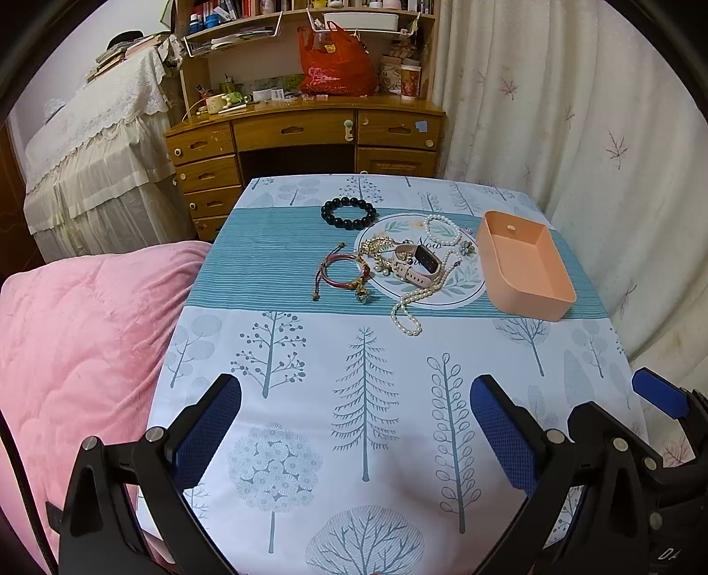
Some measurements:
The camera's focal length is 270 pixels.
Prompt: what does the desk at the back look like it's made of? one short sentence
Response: It looks like it's made of varnished wood.

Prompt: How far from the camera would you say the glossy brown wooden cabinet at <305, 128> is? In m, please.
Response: 0.908 meters

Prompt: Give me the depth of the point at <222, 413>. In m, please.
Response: 0.091 meters

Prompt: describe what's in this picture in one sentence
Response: Two open gripper jaws with blue pads face a tree-patterned table holding beaded jewelry, a smartwatch and an empty peach-colored tray, with pink bedding on the left, a pale curtain on the right and a cluttered desk behind.

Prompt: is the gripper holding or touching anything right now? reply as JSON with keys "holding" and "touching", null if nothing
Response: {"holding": null, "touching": null}

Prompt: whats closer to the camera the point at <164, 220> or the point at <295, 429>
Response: the point at <295, 429>

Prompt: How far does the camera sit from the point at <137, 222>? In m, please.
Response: 1.030 meters

